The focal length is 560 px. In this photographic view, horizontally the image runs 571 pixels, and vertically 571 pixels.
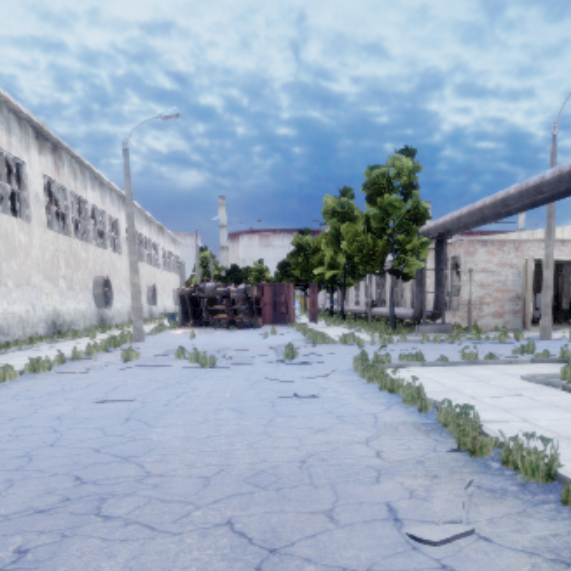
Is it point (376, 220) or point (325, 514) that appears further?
point (376, 220)

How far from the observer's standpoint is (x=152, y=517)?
15.2ft

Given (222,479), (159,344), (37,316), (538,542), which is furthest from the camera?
(37,316)

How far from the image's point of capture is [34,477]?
5979mm

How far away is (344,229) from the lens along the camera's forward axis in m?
29.0

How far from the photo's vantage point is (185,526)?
14.5ft

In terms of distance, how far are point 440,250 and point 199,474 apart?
2421 cm

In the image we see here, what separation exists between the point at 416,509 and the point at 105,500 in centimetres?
288

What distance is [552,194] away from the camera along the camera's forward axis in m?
17.1

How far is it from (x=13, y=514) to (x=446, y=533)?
3731mm

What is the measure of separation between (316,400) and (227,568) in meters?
6.52

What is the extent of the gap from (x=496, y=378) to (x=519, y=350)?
5837 mm

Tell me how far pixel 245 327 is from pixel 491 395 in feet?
91.3

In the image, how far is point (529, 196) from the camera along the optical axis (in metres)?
16.8

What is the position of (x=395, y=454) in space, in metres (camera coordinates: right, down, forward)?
(1.31, 2.00, 6.26)

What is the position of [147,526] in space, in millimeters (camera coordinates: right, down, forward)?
(-1124, 1980, 4454)

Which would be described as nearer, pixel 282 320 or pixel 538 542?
pixel 538 542

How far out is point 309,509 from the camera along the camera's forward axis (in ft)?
15.3

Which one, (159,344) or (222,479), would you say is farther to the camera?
(159,344)

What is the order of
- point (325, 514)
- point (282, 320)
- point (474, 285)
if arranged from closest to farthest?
point (325, 514) → point (474, 285) → point (282, 320)

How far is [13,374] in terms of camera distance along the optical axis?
13911mm

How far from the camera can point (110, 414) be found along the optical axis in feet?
30.7

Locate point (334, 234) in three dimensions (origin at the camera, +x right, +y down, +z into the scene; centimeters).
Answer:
(383, -347, 4248)
